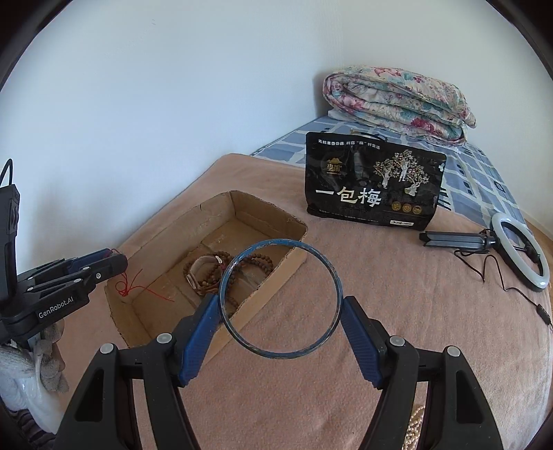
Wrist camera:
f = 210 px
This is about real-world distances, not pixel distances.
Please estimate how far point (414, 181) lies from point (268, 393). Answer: 0.365 metres
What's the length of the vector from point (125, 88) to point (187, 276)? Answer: 0.386 metres
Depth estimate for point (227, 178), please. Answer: 0.496 metres
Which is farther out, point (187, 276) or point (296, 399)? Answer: Point (187, 276)
